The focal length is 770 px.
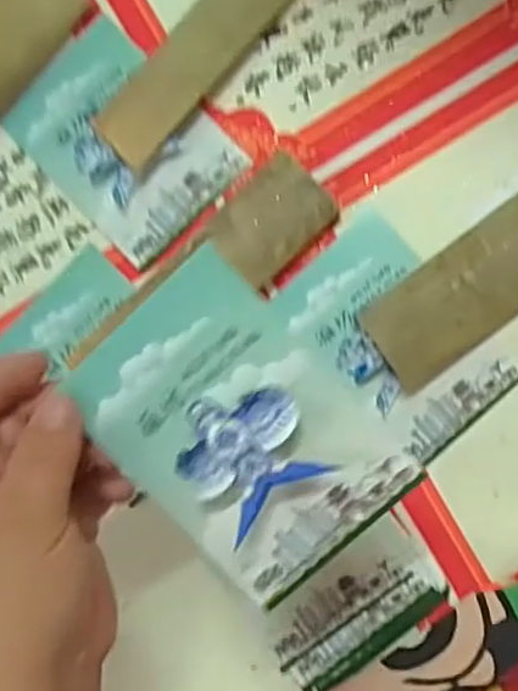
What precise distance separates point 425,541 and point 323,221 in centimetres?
17.8

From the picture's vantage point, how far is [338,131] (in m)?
0.43

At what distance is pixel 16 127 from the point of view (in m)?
0.46

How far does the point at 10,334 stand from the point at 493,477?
0.28 metres

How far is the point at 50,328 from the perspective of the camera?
451 mm

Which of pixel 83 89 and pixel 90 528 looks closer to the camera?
pixel 90 528

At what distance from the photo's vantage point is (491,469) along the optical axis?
1.285 feet

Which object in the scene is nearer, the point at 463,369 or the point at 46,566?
the point at 46,566

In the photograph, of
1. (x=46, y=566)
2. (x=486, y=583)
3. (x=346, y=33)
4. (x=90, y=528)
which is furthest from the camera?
(x=346, y=33)

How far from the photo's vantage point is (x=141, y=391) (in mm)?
301

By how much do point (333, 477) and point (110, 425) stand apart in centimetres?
8.9

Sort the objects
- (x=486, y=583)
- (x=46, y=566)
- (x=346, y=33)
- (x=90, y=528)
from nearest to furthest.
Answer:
(x=46, y=566) → (x=90, y=528) → (x=486, y=583) → (x=346, y=33)

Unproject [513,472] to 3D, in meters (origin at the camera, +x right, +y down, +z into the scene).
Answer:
(0.133, 0.066, 0.389)

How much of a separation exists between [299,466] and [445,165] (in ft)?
0.67

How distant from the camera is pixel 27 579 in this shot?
0.28 meters

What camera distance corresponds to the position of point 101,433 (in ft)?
1.01

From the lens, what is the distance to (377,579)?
1.289 ft

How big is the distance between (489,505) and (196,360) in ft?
0.62

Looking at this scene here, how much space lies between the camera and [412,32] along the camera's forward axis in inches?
16.50

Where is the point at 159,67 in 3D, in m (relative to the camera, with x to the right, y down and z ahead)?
(-0.052, -0.149, 0.427)

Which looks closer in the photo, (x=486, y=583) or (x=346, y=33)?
(x=486, y=583)

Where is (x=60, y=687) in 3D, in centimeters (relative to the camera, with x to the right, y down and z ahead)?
(-7.1, 12.5, 28.7)

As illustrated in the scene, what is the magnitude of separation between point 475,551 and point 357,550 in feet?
0.20
